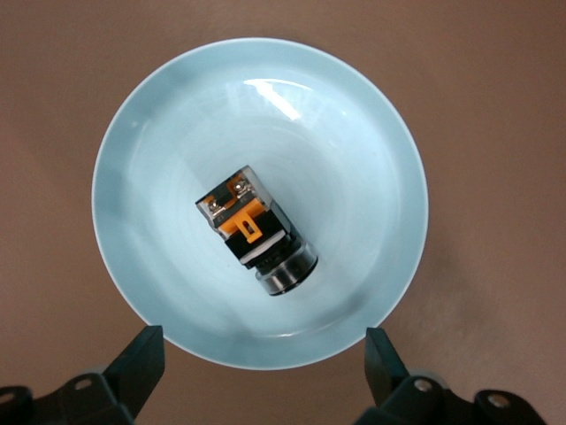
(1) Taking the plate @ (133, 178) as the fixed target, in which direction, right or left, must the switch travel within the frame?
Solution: left
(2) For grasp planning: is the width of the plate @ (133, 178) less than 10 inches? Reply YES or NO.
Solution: YES
